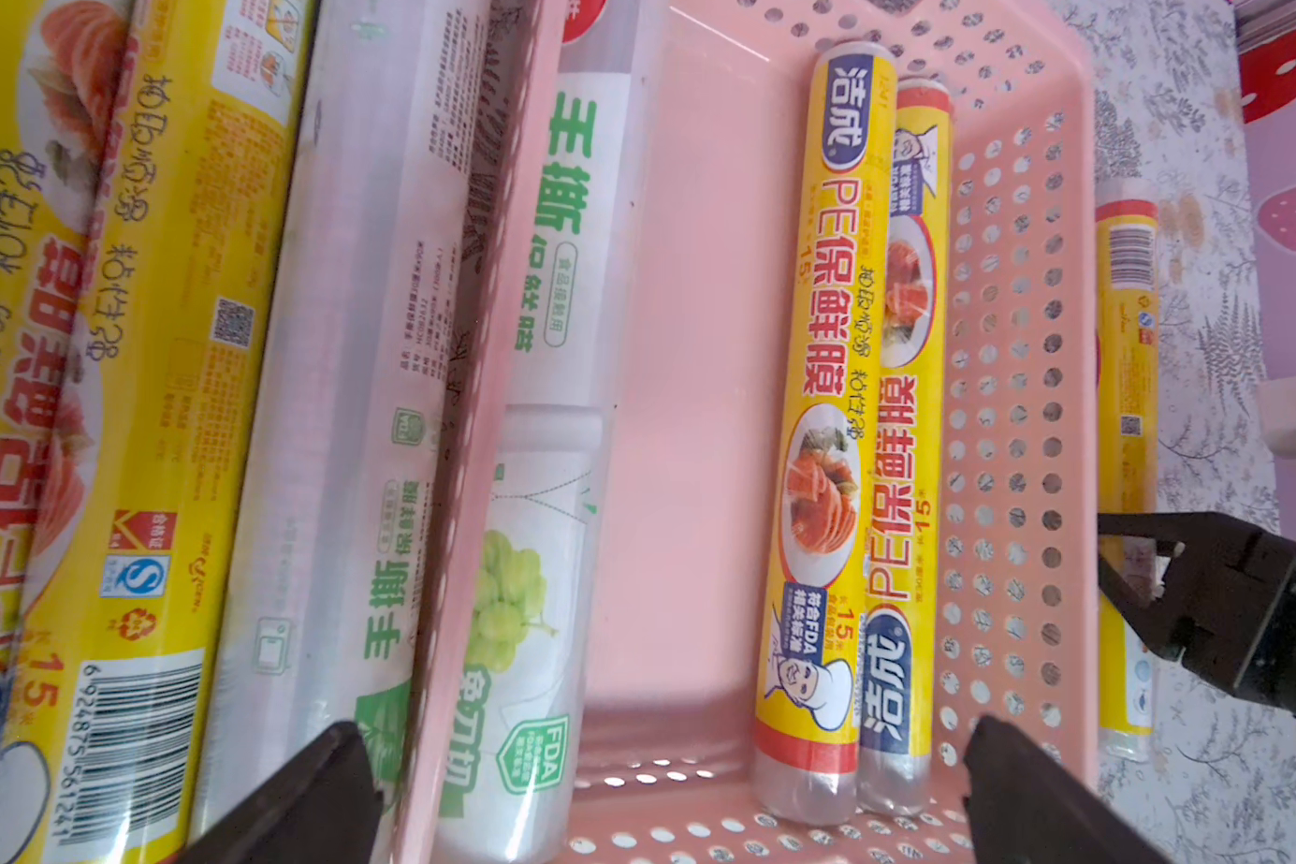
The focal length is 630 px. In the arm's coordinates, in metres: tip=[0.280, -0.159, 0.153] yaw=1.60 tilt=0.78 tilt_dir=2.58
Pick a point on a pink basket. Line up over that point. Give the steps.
Pink basket: at (674, 840)
Going straight down, the gripper lands at: (521, 629)
Offset right in the picture ≈ 0.061 m
Offset up in the picture ≈ -0.074 m
Picture right, in the arm's axes = (cos(yaw), sin(yaw)) = (cos(1.60), sin(1.60)) = (-0.029, 1.000)
Picture up, in the arm's axes = (-sin(yaw), cos(yaw)) = (-1.000, -0.029)
Move = offset right × picture right + offset up × picture up = 0.061 × (-0.029, 1.000) + (-0.074) × (-1.000, -0.029) = (0.072, 0.063) m
Target = tip + move = (0.280, -0.159) + (0.072, 0.063) = (0.352, -0.096) m
Distance to move = √(0.072² + 0.063²) = 0.096 m
Lined up to begin with (within 0.02 m)? 0.096 ≥ 0.02, so no
